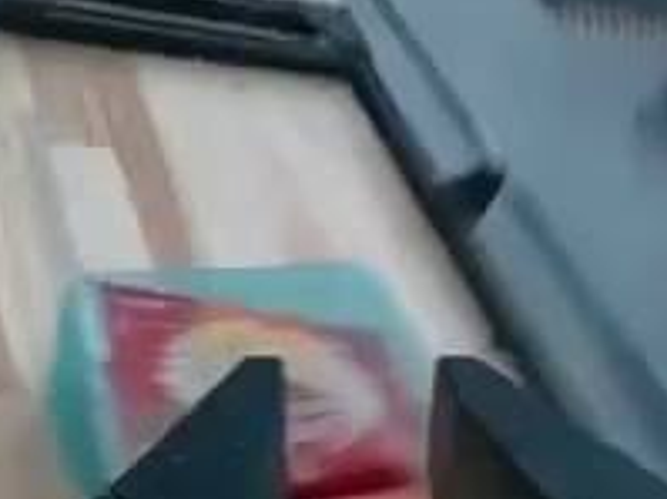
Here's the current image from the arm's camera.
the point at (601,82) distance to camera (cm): 386
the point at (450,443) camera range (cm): 10
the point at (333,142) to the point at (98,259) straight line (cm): 26
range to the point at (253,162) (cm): 76
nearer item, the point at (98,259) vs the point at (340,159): point at (98,259)
